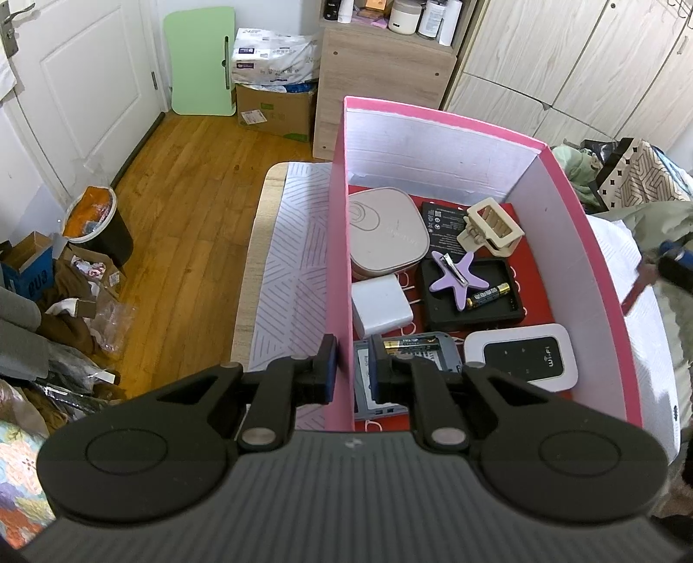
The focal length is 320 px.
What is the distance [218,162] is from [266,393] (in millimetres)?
1347

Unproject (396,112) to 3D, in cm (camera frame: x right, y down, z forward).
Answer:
(3.8, -12.2, 23.9)

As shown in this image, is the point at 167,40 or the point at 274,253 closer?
the point at 274,253

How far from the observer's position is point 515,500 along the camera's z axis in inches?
1.48

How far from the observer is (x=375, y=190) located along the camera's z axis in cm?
27.0

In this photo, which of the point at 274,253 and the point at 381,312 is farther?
the point at 274,253

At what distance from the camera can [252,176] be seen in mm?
1209

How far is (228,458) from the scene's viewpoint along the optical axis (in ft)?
0.164

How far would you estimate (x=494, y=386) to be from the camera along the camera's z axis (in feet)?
0.254

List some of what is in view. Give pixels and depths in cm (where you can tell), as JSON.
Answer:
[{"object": "black tray", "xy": [470, 312], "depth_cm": 24.3}, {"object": "white charger", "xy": [381, 305], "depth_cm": 23.3}, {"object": "white patterned cloth", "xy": [286, 260], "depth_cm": 27.3}, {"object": "tall pink box", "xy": [340, 260]}, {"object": "wooden floor", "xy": [186, 195], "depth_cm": 112.4}, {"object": "white pocket router", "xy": [520, 355], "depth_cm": 21.4}]

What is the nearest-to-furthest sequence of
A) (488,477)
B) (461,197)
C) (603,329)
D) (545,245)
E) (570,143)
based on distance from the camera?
1. (488,477)
2. (603,329)
3. (545,245)
4. (461,197)
5. (570,143)

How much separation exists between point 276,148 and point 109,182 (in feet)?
2.509

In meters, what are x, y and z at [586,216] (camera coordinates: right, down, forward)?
(0.198, -0.039, 0.214)

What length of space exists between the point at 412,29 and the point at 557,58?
0.498 m

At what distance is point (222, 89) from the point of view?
4.075 ft

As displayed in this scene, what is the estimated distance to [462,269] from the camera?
253 millimetres

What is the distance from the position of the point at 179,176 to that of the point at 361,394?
1282 mm

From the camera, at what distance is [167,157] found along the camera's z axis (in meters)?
1.208
